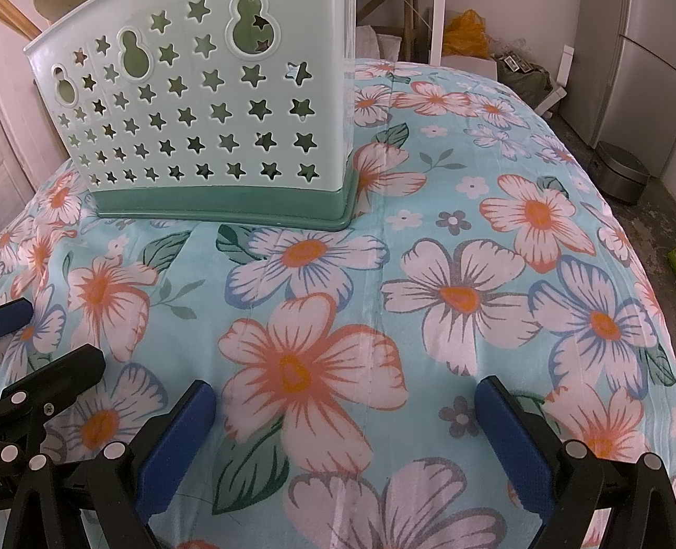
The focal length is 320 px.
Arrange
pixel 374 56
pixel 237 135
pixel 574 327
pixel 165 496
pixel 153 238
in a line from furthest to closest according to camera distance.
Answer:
pixel 374 56 > pixel 153 238 > pixel 237 135 > pixel 574 327 > pixel 165 496

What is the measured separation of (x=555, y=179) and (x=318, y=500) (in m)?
0.232

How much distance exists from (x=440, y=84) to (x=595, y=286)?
9.64 inches

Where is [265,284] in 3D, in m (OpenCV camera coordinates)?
(-0.032, 0.004, 0.139)

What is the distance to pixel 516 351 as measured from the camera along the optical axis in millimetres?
110

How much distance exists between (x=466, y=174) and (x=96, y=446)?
0.775 feet

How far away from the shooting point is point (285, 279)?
0.141 m

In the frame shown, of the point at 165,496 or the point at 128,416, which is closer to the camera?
the point at 165,496

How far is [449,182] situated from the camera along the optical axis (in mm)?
177

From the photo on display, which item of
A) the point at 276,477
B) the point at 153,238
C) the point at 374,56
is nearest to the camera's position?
the point at 276,477

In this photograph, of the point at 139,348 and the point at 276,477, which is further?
the point at 139,348

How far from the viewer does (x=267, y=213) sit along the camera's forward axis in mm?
169

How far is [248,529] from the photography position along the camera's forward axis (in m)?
0.073

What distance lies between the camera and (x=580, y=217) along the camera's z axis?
0.155 metres

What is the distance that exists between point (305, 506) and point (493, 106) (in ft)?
1.077

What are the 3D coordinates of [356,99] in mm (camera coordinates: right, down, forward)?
(15, -153, 250)

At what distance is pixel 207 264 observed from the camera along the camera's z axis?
0.486ft

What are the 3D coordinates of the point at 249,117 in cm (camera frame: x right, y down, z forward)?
(-3.9, -7.0, 12.7)

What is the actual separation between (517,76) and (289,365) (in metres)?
1.973

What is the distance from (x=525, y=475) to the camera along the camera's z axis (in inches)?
2.44

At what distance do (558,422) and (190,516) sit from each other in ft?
0.441

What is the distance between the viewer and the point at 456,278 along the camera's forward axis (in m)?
0.136

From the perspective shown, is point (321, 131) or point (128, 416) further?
point (321, 131)
